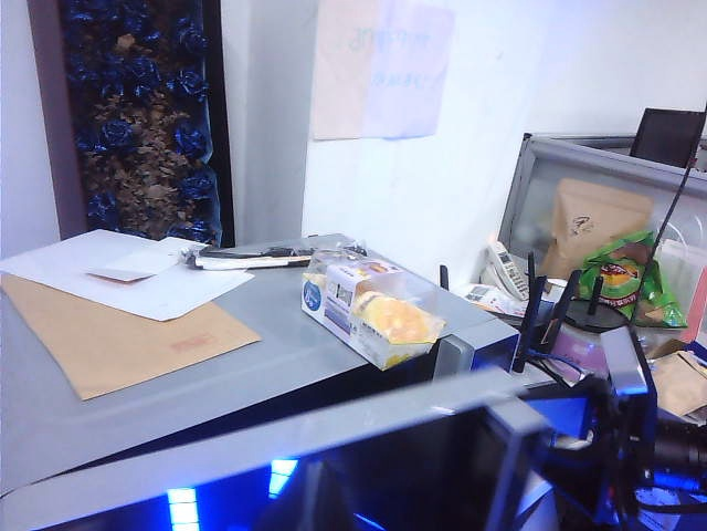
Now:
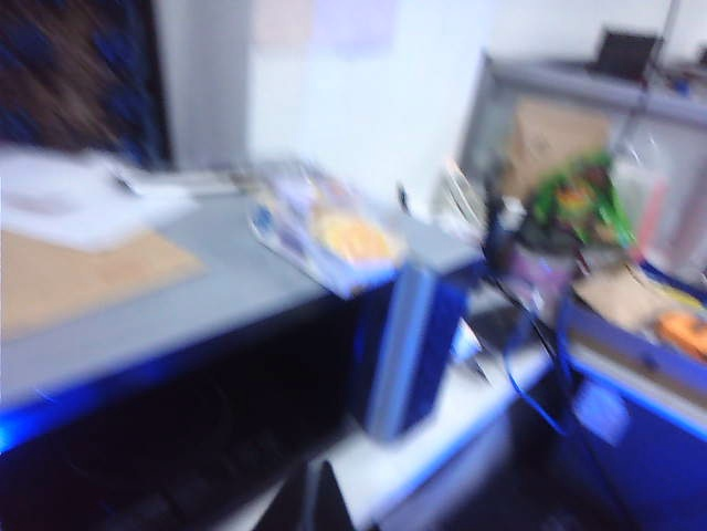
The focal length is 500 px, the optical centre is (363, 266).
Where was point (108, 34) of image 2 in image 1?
[186, 128]
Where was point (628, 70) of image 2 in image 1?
[673, 149]
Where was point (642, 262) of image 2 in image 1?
[692, 344]
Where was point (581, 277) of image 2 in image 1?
hidden
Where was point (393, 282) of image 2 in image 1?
[430, 354]
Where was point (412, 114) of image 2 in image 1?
[455, 193]
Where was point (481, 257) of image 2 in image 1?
[516, 333]
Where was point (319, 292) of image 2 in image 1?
[360, 363]
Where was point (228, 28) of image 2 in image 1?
[288, 121]
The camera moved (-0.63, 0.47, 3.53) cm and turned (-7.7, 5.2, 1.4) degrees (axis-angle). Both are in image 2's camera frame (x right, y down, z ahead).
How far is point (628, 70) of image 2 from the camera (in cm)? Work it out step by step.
In image 1: (673, 149)
Lens distortion: small
With the camera's turn undone = (673, 149) rotated by (7.7, -5.2, -1.4) degrees = (621, 76)
Parallax in x = 621 - 628 = -7 px, too small to triangulate
Estimated depth ≈ 152.5 cm
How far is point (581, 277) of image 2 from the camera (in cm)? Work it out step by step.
In image 1: hidden, so can't triangulate
Estimated depth ≈ 92.4 cm
